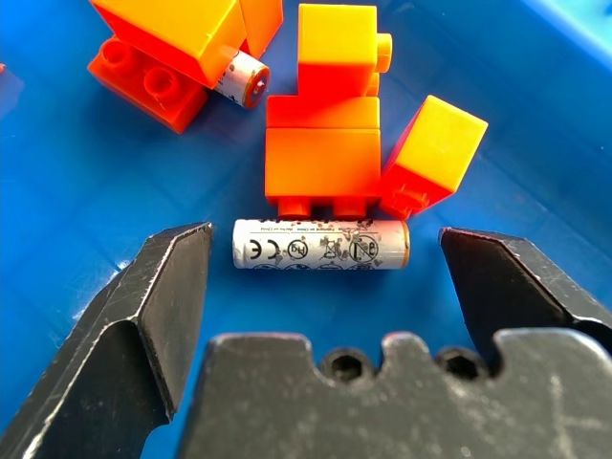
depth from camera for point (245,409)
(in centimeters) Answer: 4.5 centimeters
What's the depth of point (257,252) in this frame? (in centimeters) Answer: 10.0 centimeters
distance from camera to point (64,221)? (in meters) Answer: 0.115 meters
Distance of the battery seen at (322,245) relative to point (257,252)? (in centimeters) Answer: 1.7 centimeters
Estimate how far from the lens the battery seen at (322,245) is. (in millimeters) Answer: 100 millimeters
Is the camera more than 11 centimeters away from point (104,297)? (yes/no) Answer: no
